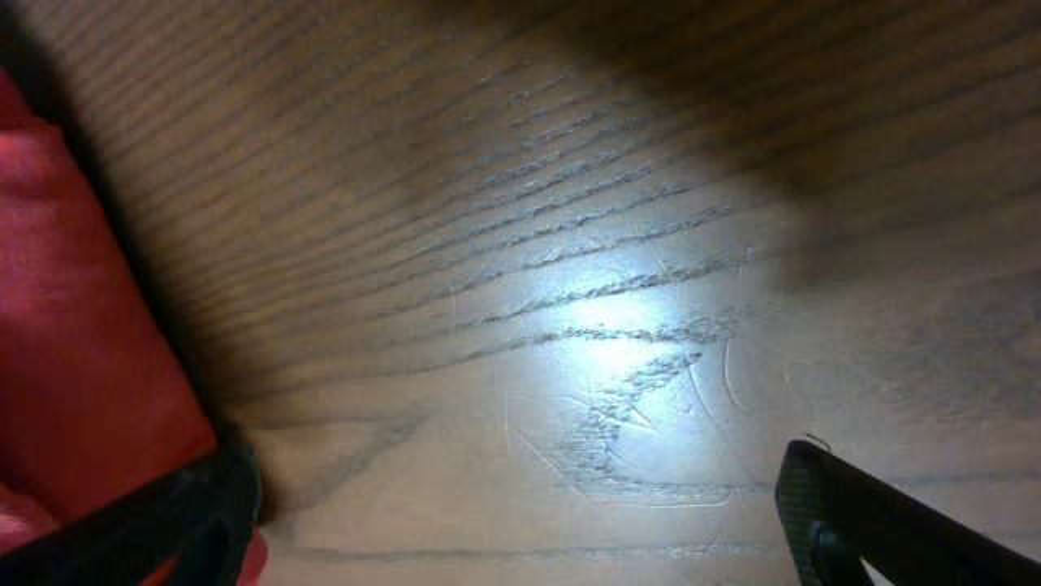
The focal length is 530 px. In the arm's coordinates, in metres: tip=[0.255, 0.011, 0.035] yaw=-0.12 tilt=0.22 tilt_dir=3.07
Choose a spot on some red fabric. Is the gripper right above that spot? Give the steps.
Red fabric: at (103, 420)
Spot straight below the gripper: (557, 343)
Offset right in the picture ≈ -0.130 m
Offset up in the picture ≈ -0.028 m
Picture right, in the arm's axes = (cos(yaw), sin(yaw)) = (cos(-0.12), sin(-0.12)) = (0.993, -0.120)
Picture up, in the arm's axes = (-sin(yaw), cos(yaw)) = (0.120, 0.993)
Move = offset right × picture right + offset up × picture up = -0.130 × (0.993, -0.120) + (-0.028) × (0.120, 0.993) = (-0.132, -0.012) m
Goal = tip + move = (0.255, 0.011) + (-0.132, -0.012) = (0.123, -0.001) m
Length of the move = √((-0.132)² + (-0.012)²) = 0.133 m
Lined up (within 0.02 m)? 0.133 ≥ 0.02, so no
